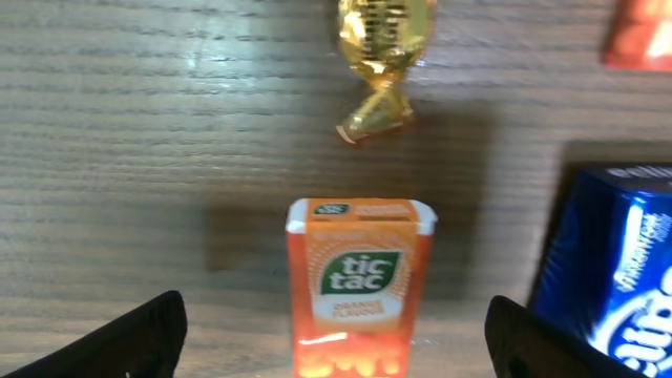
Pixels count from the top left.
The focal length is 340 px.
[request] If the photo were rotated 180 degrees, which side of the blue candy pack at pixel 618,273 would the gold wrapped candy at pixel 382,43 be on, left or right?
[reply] Right
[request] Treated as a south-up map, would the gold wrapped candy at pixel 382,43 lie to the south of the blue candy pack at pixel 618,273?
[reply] Yes
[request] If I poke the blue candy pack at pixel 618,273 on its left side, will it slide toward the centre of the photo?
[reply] No
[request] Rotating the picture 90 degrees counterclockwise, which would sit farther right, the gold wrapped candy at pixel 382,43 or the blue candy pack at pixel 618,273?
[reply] The blue candy pack
